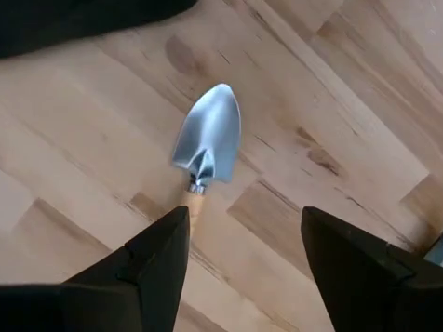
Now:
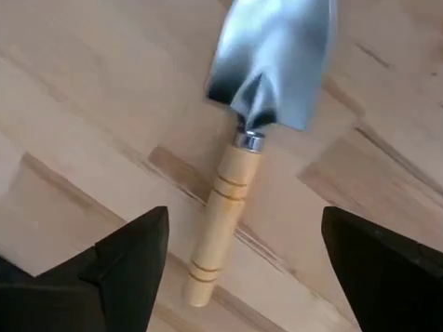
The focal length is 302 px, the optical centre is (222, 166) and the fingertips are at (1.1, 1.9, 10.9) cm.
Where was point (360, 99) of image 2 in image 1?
[259, 164]
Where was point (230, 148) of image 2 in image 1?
[186, 193]
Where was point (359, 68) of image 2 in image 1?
[257, 148]
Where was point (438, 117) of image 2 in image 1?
[301, 175]
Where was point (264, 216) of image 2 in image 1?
[207, 238]
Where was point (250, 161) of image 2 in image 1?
[198, 200]
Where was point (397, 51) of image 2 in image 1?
[275, 140]
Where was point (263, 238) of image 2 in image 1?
[207, 254]
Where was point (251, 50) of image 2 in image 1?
[199, 136]
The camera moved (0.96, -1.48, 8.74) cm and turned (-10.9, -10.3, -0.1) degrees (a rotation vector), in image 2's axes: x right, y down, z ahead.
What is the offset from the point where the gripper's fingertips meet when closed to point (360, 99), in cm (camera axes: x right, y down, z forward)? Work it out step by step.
Match in image 1: (259, 164)
Lens distortion: small
Without the rotation = (259, 164) rotated by (10.9, 10.3, 0.1) degrees = (318, 104)
Shift in x = 318 - 360 = -42 px
Pixels from centre = 318 - 222 = 96 px
Depth = (focal length * move right - pixels from centre * move ahead) / shift = (302 * 0.96 - 96 * 8.74) / (-42) = (289.92 - 839.04) / (-42) = -549.12 / (-42) = 13.1 cm
Right of the camera = (x - centre x) * depth / focal length = (360 - 222) * 13.1 / 302 = 6.0 cm
Down from the camera = (y - centre y) * depth / focal length = (99 - 166) * 13.1 / 302 = -2.9 cm
Offset = (right, down, depth) - fingertips = (6.0, -2.9, 13.1) - (1.1, 1.9, 10.9) = (4.9, -4.8, 2.2) cm
Between the fingers? no
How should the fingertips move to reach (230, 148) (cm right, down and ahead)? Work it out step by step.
Match in image 1: (186, 193)
Lens distortion: small
Without the rotation = (186, 193) rotated by (10.9, 10.3, 0.1) degrees = (241, 135)
Shift in y = 135 - 148 = -13 px
Pixels from centre = 135 - 166 = -31 px
Depth = (focal length * move down - pixels from centre * move ahead) / shift = (302 * (-1.48) - (-31) * 8.74) / (-13) = (-446.96 - (-270.94)) / (-13) = -176.02 / (-13) = 13.5 cm
Right of the camera = (x - centre x) * depth / focal length = (230 - 222) * 13.5 / 302 = 0.4 cm
Down from the camera = (y - centre y) * depth / focal length = (148 - 166) * 13.5 / 302 = -0.8 cm
Offset = (right, down, depth) - fingertips = (0.4, -0.8, 13.5) - (1.1, 1.9, 10.9) = (-0.7, -2.7, 2.6) cm
Between the fingers? no
